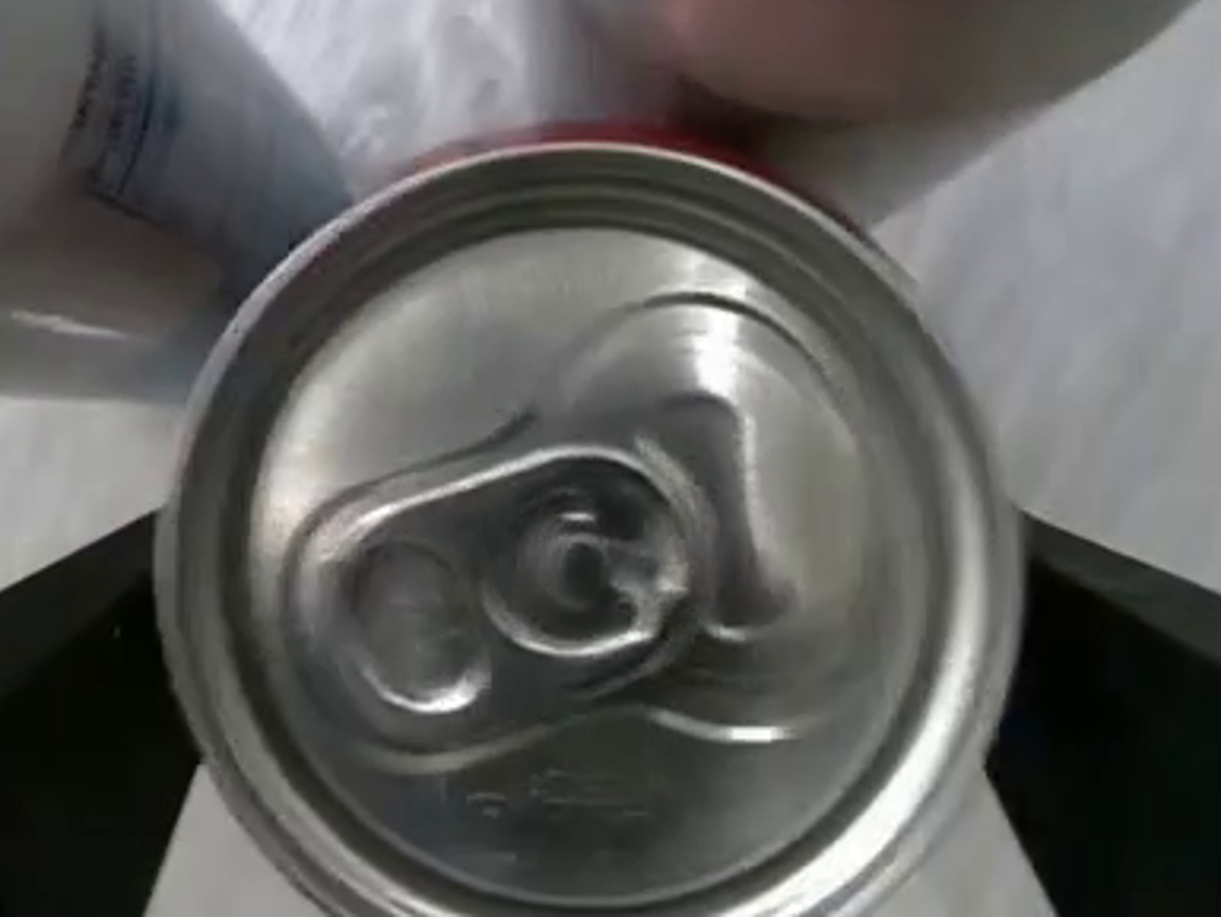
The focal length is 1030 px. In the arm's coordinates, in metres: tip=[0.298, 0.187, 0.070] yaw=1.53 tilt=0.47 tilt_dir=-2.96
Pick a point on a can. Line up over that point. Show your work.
Can: pixel (588, 566)
Spot straight below the gripper: (594, 532)
Error right in the picture ≈ 0.001 m
Error up in the picture ≈ 0.000 m
Picture right, in the arm's axes = (cos(yaw), sin(yaw)) = (cos(1.53), sin(1.53)) = (0.041, 0.999)
Picture up, in the arm's axes = (-sin(yaw), cos(yaw)) = (-0.999, 0.041)
Move = error right × picture right + error up × picture up = 0.001 × (0.041, 0.999) + 0.000 × (-0.999, 0.041) = (0.000, 0.001) m
New position = tip + move = (0.298, 0.187) + (0.000, 0.001) = (0.298, 0.188) m
Distance to move = √(0.000² + 0.001²) = 0.001 m
Already lined up (within 0.02 m)? 0.001 < 0.02, so yes
